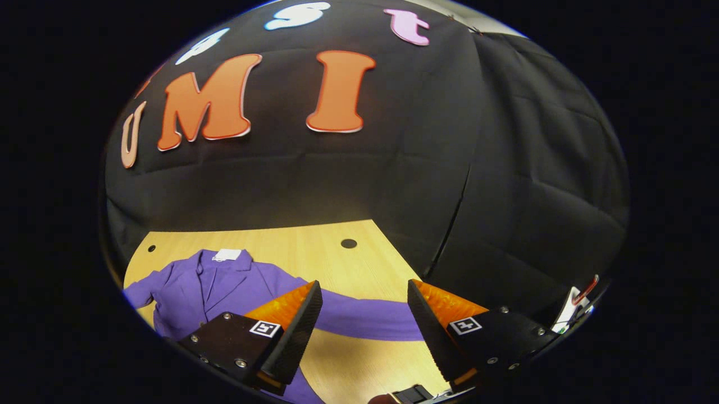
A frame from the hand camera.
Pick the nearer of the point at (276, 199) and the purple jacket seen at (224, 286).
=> The purple jacket seen at (224, 286) sits closer.
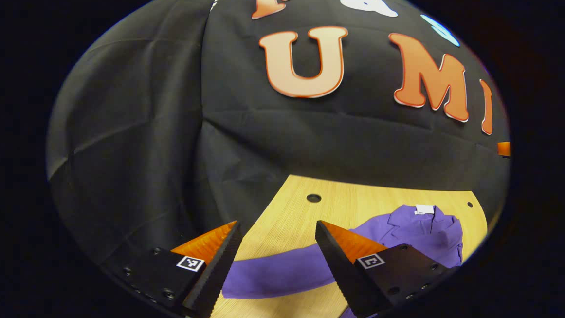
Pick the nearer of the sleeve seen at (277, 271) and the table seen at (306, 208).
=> The sleeve sits closer.
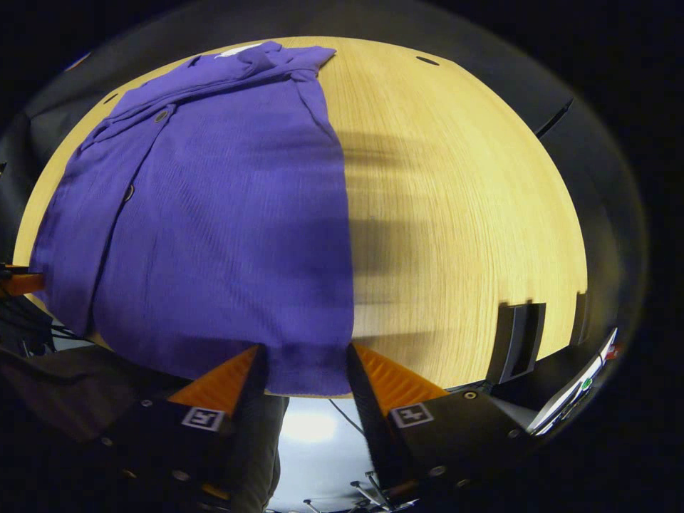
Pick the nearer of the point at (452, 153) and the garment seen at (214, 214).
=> The garment seen at (214, 214) sits closer.
